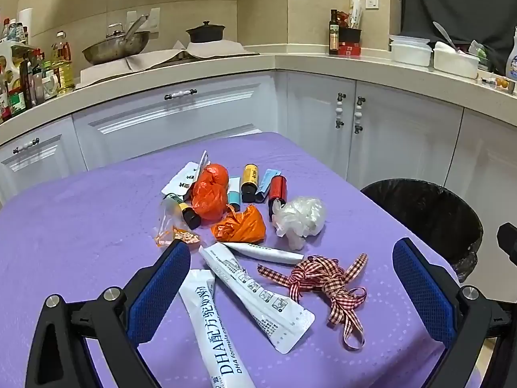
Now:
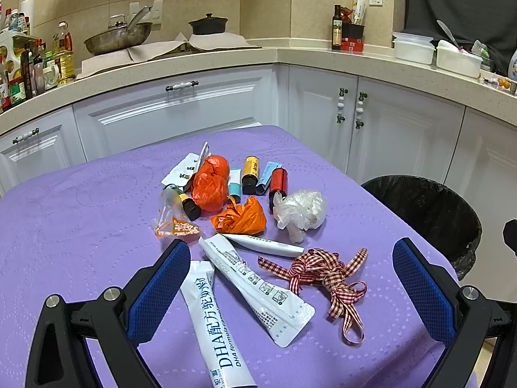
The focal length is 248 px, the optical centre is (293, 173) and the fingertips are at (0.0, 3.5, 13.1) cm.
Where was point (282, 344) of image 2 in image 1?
[283, 351]
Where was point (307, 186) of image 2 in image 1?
[306, 192]
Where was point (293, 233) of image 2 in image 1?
[293, 240]
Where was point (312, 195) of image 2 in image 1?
[311, 202]
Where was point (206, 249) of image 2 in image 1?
[206, 257]
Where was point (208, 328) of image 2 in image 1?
[208, 336]
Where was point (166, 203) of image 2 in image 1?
[165, 212]
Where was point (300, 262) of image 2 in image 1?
[300, 269]
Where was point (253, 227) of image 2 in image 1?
[252, 235]
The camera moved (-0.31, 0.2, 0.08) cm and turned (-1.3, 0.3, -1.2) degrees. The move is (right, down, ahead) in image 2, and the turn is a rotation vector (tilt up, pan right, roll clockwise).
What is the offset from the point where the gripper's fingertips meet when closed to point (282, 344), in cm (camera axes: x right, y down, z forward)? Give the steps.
In image 1: (283, 351)
Lens distortion: too large to triangulate
Estimated depth ≈ 16.0 cm
Right of the camera ≈ -0.8 cm
Down from the camera ≈ 13.4 cm
Offset = (right, down, depth) − fingertips = (-0.8, 13.4, 16.0) − (0.0, 3.5, 13.1) = (-0.8, 9.9, 2.9) cm
Would the fingertips close on that exact spot? no
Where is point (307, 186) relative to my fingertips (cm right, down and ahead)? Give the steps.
In image 1: (306, 192)
Lens distortion: small
Without the rotation = (306, 192) rotated by (1.3, -0.3, 1.2) degrees = (304, 187)
Shift in x = 304 − 307 = -3 px, too small to triangulate
Estimated depth ≈ 35.9 cm
Right of the camera = (x − centre x) × depth / focal length = (307 − 293) × 35.9 / 248 = 2.0 cm
Down from the camera = (y − centre y) × depth / focal length = (186 − 173) × 35.9 / 248 = 1.9 cm
Offset = (right, down, depth) − fingertips = (2.0, 1.9, 35.9) − (0.0, 3.5, 13.1) = (2.0, -1.6, 22.8) cm
Would the fingertips close on that exact spot? no
